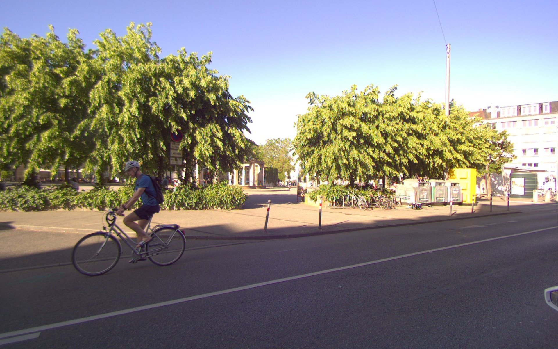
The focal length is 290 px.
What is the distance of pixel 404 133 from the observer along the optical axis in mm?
17940

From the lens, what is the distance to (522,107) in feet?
218

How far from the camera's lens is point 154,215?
5170mm

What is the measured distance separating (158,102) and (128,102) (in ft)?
3.82

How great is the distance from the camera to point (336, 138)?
15562 mm

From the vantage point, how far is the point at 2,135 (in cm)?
1120

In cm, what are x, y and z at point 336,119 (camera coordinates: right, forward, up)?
(319, 1637, 316)

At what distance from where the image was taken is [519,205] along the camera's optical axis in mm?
19364

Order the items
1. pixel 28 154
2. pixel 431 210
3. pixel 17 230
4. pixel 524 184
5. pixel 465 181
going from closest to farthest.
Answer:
1. pixel 17 230
2. pixel 28 154
3. pixel 431 210
4. pixel 465 181
5. pixel 524 184

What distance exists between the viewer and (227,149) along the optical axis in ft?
44.9

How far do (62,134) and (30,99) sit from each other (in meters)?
1.53

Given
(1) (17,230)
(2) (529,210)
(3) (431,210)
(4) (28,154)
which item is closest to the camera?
(1) (17,230)

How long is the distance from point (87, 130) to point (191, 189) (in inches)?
199

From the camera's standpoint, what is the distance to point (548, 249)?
20.8ft

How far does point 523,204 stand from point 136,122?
82.2 feet

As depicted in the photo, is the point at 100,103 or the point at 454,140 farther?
the point at 454,140

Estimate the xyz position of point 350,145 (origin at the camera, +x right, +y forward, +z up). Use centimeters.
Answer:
(395, 1618, 167)

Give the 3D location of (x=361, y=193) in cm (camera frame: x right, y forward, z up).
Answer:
(474, 1675, -97)

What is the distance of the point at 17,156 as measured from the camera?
1191cm

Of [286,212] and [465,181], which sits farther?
[465,181]

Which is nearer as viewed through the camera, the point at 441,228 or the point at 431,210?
the point at 441,228

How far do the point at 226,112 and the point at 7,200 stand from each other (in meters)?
9.61

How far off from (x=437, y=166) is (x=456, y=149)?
7.76 ft
